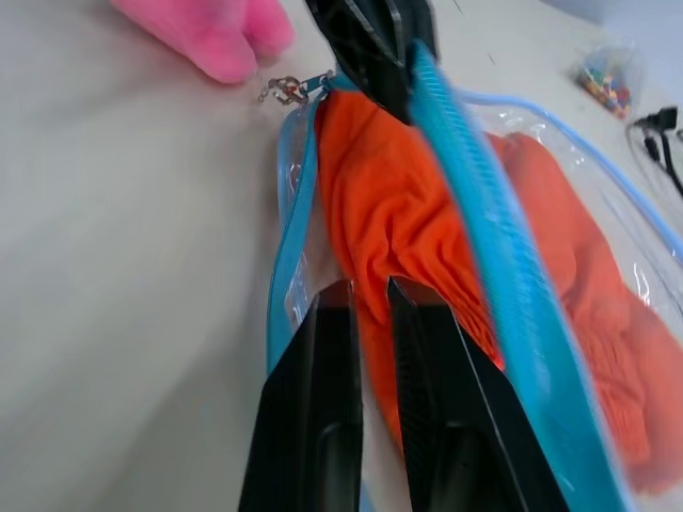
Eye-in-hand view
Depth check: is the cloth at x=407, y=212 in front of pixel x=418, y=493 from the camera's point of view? no
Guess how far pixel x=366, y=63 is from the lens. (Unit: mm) approx. 123 millimetres
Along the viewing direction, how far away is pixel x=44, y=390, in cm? approx. 11.2 centimetres
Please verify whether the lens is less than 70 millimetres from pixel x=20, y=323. no
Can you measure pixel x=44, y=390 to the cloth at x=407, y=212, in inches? approx. 5.2 inches
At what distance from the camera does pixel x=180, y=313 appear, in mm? approx. 140 millimetres
